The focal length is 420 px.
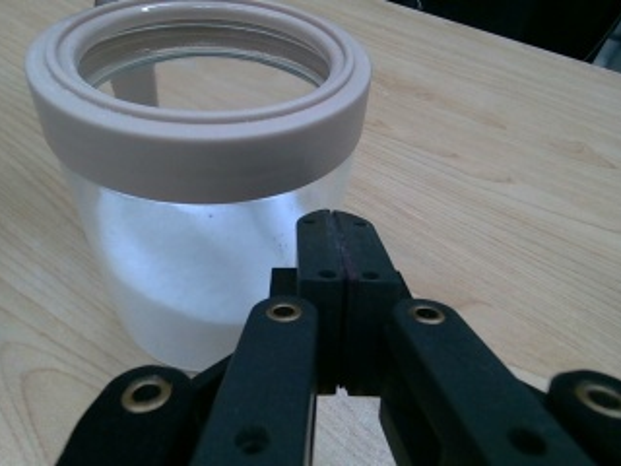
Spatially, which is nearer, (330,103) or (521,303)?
(330,103)

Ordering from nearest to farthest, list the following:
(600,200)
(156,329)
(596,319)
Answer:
1. (156,329)
2. (596,319)
3. (600,200)

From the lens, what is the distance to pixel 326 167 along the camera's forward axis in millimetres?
93

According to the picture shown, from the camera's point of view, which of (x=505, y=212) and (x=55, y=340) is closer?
(x=55, y=340)

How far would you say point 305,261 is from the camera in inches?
3.39

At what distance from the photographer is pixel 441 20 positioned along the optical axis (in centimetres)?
42.4

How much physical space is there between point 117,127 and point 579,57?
65.10 inches

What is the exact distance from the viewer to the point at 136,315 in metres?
0.124

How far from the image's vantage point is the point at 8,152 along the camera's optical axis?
0.682 ft

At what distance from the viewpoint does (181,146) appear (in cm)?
7.5

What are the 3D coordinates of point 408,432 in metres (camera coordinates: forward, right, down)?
(0.069, 0.016, 0.033)

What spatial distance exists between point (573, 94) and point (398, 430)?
35.0 cm

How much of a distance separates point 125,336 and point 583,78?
39.6 centimetres

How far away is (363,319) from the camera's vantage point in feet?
0.263

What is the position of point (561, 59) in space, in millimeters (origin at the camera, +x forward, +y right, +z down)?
(383, 225, -156)

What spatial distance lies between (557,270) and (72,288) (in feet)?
0.668

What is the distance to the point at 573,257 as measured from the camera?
0.655ft
